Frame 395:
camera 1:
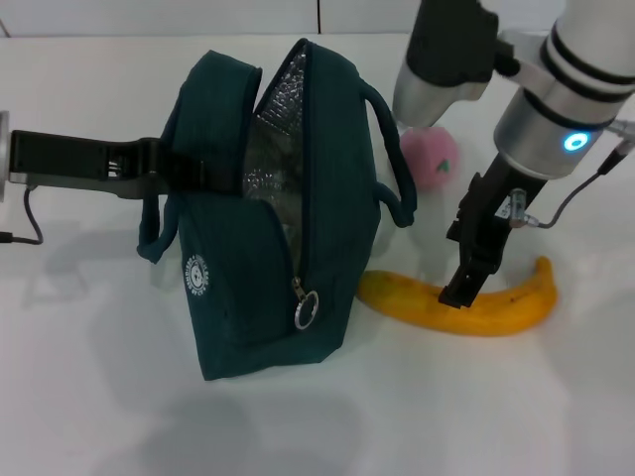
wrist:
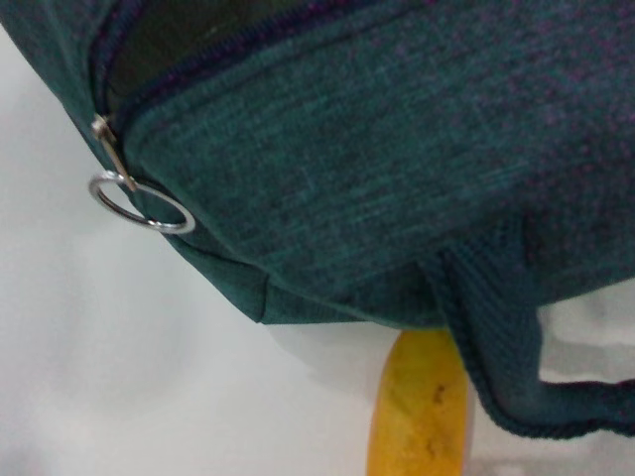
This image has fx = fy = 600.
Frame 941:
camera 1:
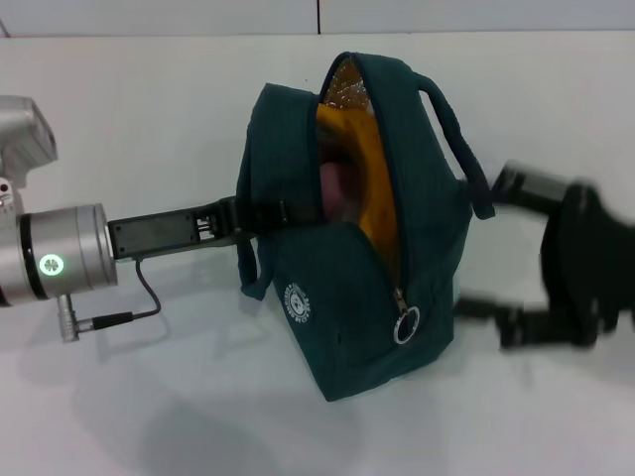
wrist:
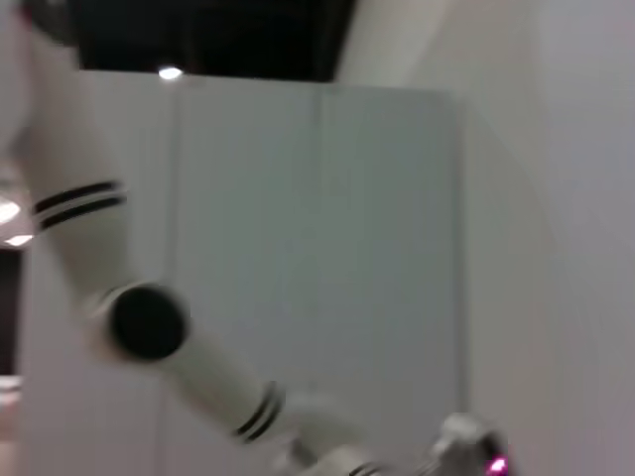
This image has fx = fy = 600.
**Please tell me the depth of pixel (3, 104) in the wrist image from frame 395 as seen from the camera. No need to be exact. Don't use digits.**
twelve inches

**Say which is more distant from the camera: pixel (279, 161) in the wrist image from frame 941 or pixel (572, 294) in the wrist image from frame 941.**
pixel (279, 161) in the wrist image from frame 941

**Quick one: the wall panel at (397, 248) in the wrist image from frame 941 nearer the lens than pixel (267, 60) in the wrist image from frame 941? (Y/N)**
Y

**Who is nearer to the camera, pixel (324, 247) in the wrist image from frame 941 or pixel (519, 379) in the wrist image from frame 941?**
pixel (519, 379) in the wrist image from frame 941

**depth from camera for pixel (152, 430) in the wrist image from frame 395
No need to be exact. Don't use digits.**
ten inches

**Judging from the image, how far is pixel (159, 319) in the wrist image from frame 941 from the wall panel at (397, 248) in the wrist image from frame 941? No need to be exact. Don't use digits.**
forty-four inches

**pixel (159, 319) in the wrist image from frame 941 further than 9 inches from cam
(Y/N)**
Y

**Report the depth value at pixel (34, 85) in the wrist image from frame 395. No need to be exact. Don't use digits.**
twelve inches

